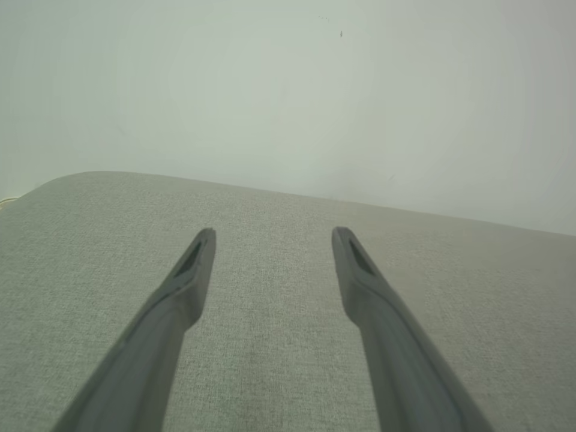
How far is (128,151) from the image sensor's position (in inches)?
22.71

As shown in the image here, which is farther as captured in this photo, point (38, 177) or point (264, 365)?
point (38, 177)

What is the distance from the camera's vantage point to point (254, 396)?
17.8cm

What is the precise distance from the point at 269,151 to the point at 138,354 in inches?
22.33

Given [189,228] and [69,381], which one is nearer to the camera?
[69,381]

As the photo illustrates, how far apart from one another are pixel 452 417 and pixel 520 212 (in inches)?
33.46

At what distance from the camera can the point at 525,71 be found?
0.574m

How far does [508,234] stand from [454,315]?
0.986ft

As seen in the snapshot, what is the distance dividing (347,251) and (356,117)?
548 millimetres

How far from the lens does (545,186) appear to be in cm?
68.9

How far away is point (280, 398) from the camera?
18.0 centimetres

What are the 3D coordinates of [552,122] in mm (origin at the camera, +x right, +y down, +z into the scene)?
(549, -194, 621)

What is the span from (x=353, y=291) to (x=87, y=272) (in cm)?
24.4

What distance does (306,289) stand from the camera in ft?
0.858

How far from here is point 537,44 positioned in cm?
55.4

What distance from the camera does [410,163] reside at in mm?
640

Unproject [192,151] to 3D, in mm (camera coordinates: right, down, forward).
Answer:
(-195, -131, 590)

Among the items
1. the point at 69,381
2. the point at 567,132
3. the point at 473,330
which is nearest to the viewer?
the point at 69,381

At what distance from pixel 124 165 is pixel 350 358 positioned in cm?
57.8

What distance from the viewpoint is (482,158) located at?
2.121 feet

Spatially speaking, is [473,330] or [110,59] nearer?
[473,330]

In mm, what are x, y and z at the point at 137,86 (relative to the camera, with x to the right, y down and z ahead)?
(-276, -238, 526)

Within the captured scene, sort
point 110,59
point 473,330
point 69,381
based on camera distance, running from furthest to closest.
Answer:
point 110,59, point 473,330, point 69,381
